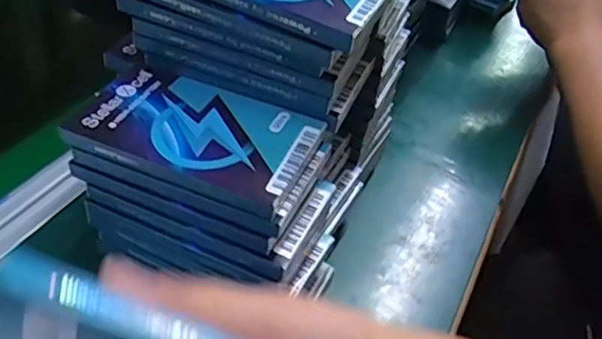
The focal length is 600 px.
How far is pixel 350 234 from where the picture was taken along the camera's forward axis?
18.63 inches

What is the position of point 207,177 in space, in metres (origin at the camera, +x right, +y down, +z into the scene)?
(-0.050, 0.004, 0.322)

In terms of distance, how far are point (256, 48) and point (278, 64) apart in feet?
0.051

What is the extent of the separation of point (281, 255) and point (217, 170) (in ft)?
0.198

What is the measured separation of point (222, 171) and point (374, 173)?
0.795 ft

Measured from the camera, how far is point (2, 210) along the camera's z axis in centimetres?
45.1

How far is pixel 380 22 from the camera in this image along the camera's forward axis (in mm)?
414

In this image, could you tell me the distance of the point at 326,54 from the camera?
32.0cm

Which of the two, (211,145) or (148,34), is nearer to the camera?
(211,145)

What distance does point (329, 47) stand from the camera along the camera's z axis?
31.6cm

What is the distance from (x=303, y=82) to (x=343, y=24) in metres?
0.049

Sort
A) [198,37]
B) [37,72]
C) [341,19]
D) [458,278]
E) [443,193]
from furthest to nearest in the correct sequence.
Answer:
[37,72] → [443,193] → [458,278] → [198,37] → [341,19]

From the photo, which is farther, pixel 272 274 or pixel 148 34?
pixel 148 34

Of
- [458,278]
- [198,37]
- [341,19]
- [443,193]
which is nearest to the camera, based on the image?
[341,19]

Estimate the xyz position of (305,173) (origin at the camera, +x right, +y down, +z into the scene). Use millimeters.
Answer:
(2, 2, 348)

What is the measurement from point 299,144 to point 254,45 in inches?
2.44

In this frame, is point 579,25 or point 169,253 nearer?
point 169,253

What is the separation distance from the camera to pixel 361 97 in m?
0.429

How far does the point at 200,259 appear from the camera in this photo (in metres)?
0.353

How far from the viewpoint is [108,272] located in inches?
8.30

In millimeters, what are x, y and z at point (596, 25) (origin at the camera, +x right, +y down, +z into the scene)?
(269, -132, 542)

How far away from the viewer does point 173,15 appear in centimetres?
35.1

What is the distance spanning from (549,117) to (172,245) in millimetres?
552
